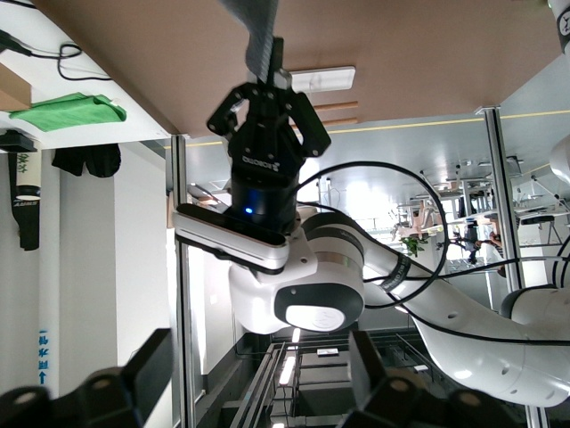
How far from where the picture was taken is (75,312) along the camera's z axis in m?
2.35

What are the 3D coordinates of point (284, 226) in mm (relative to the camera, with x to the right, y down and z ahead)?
(-3, 11, 368)

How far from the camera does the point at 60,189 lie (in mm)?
2434

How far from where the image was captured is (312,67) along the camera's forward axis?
35.24 inches

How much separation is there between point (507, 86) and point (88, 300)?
2624mm

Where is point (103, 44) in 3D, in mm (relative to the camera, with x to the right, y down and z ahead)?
(-400, -373, 744)

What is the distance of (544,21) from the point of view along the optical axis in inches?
30.42

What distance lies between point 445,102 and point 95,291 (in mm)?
2397

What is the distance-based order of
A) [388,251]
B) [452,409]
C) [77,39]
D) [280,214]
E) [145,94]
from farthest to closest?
[145,94], [77,39], [388,251], [280,214], [452,409]

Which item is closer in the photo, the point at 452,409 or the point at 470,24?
the point at 452,409

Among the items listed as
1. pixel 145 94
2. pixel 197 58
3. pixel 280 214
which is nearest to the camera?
pixel 280 214

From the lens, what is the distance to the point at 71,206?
2.42 m

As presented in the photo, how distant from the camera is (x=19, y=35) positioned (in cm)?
70.7

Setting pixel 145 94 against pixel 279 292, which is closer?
pixel 279 292

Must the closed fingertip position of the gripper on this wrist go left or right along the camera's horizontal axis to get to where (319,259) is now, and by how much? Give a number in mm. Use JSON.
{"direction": "right", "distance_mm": 49}

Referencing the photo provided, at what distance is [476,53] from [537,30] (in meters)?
0.13

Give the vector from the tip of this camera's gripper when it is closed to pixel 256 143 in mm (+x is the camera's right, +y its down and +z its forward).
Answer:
(-19, -129, 166)

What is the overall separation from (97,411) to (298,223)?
0.31m

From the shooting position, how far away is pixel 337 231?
17.42 inches

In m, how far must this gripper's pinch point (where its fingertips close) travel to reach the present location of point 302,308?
0.24

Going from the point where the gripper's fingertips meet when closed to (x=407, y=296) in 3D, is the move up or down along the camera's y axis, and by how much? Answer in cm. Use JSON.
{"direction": "down", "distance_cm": 5.6}

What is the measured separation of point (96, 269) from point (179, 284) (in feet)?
5.04

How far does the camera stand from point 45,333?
2.24m

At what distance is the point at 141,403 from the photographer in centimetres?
11.8

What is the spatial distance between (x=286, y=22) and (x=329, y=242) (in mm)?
531

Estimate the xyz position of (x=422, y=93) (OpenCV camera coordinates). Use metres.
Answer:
(0.427, -0.386, 1.082)

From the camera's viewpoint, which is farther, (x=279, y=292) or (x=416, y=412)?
(x=279, y=292)
